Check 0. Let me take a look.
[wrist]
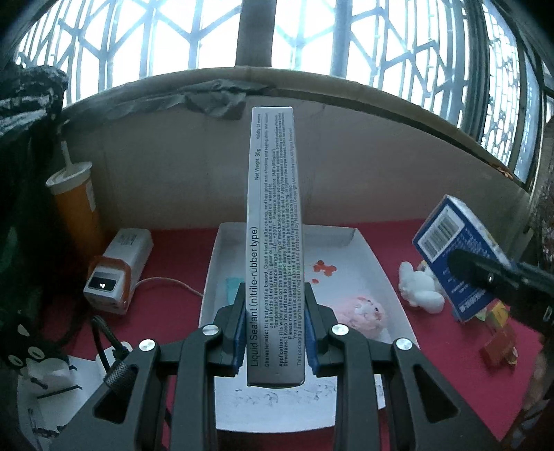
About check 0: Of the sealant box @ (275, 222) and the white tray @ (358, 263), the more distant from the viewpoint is the white tray.
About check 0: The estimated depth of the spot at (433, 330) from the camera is 9.7 inches.
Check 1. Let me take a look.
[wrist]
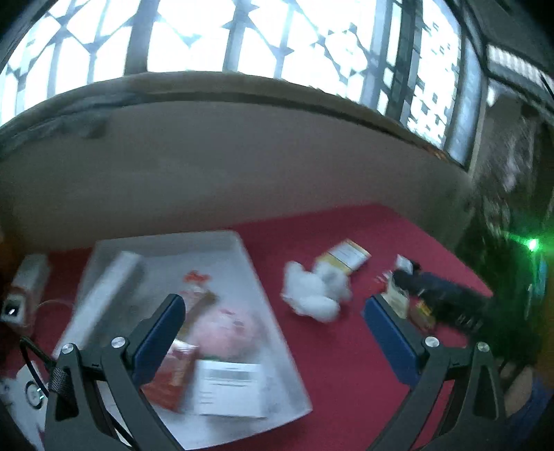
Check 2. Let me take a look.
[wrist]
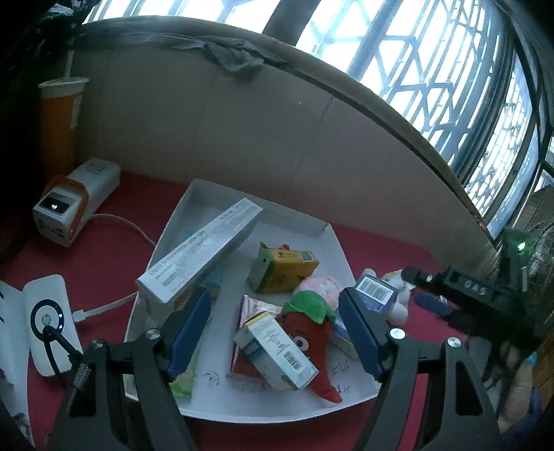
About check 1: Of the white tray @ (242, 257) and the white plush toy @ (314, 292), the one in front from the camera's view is the white plush toy.
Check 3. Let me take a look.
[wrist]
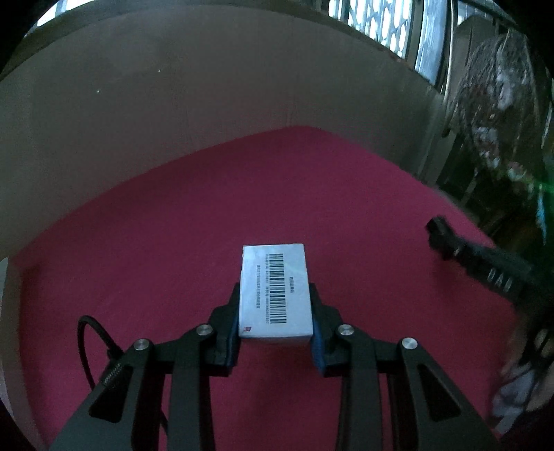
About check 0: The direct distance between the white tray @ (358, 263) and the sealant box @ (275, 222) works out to 11.9 inches.
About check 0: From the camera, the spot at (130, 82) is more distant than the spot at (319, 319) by 5.7 inches.
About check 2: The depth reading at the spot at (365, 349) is 2.8 inches.
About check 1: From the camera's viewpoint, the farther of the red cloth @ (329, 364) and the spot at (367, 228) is the spot at (367, 228).
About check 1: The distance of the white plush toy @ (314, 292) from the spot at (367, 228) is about 13.2 inches.
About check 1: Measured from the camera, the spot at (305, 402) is 6.2 inches away.
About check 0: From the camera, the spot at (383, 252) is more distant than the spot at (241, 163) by 2.1 inches.
